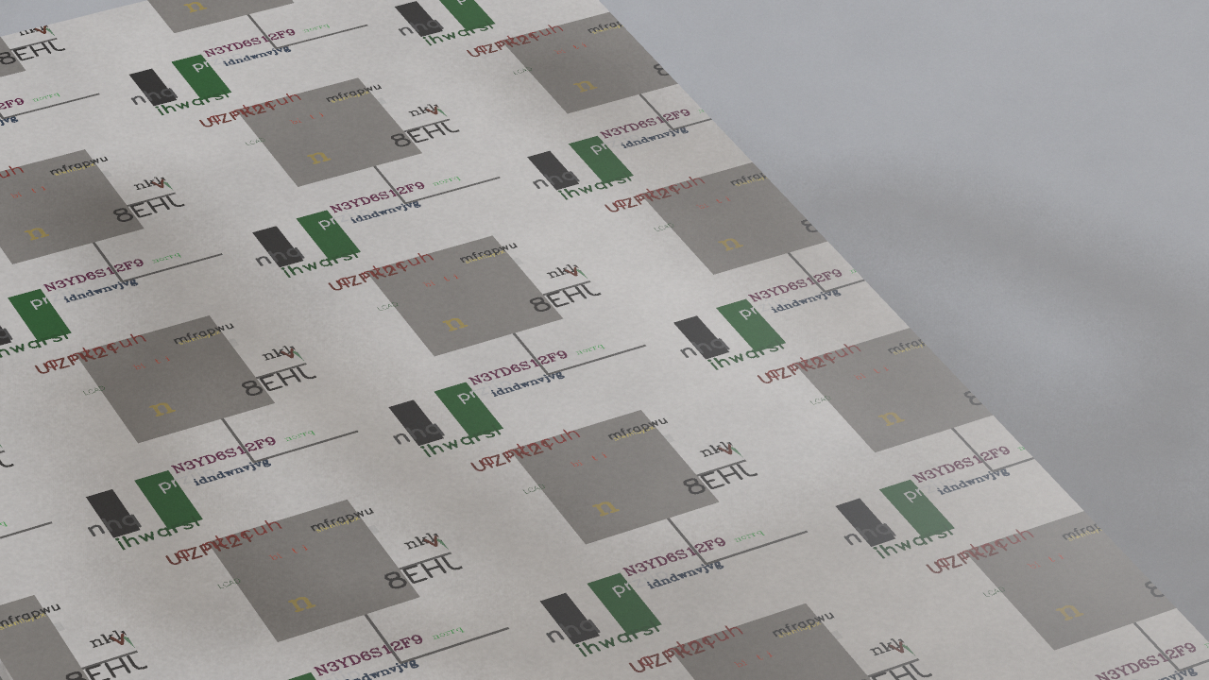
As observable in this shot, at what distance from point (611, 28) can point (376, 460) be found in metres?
0.13

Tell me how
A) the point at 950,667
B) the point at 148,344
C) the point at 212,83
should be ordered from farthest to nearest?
the point at 212,83 → the point at 148,344 → the point at 950,667

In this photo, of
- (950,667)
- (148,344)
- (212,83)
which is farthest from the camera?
(212,83)

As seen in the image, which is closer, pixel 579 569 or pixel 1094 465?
pixel 579 569

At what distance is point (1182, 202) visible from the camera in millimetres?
730

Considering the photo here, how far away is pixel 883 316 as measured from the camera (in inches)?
26.94

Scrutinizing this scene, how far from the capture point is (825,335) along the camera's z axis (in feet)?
2.23

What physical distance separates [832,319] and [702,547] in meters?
0.06

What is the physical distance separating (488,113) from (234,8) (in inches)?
2.12

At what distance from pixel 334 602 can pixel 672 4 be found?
18.6cm

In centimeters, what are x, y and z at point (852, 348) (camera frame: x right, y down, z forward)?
(3.9, 0.1, 67.7)

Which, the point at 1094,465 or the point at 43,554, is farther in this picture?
the point at 1094,465

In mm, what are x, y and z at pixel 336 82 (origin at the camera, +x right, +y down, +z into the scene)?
(-46, -44, 730)

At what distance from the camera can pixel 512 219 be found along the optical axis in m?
0.70

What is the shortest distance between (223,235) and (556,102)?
0.07 m

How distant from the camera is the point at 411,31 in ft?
2.44

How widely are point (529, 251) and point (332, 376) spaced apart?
0.05m

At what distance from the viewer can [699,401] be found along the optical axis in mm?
665

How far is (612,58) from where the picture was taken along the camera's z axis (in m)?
0.74

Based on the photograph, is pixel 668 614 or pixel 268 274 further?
pixel 268 274

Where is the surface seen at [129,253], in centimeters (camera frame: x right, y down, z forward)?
(-7.7, -1.4, 68.9)

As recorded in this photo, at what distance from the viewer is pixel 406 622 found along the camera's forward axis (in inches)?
24.45

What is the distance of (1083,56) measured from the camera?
0.77 meters
